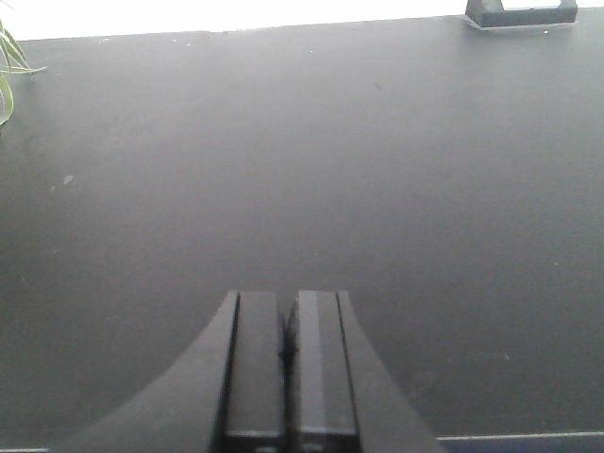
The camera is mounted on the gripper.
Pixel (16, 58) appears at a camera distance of 73.6 centimeters.
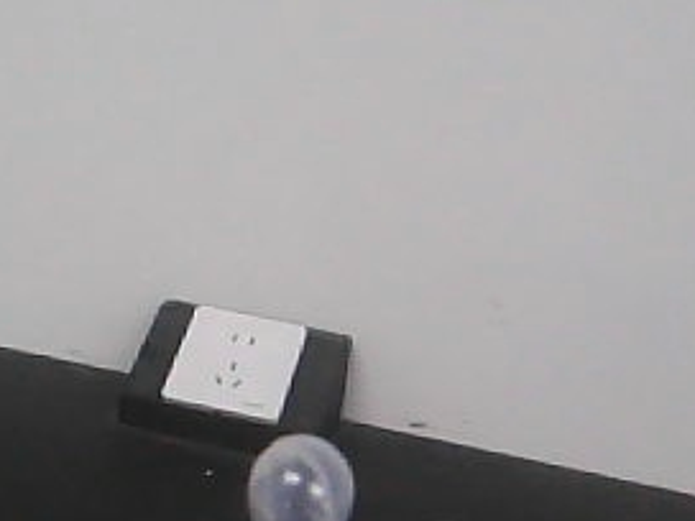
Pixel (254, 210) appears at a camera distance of 90.1 centimeters.
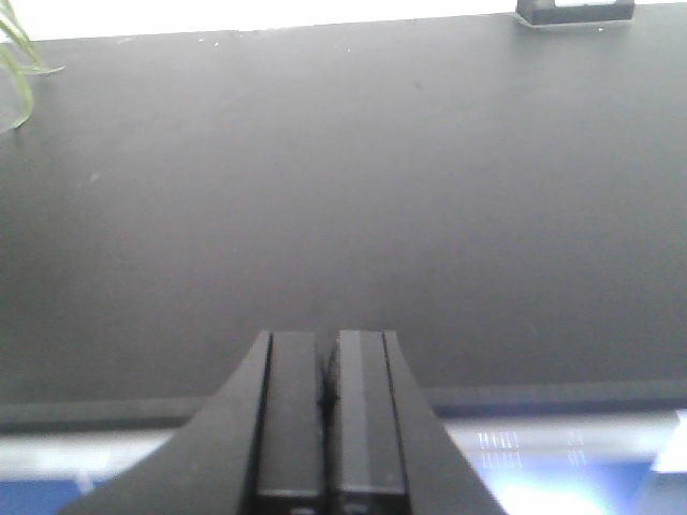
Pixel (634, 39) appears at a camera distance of 73.5 centimeters.
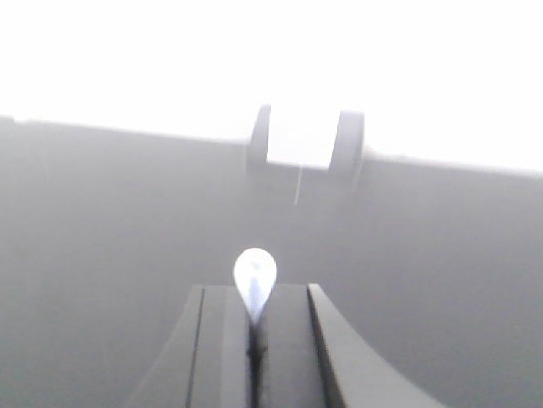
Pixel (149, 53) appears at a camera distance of 72.2 centimeters.
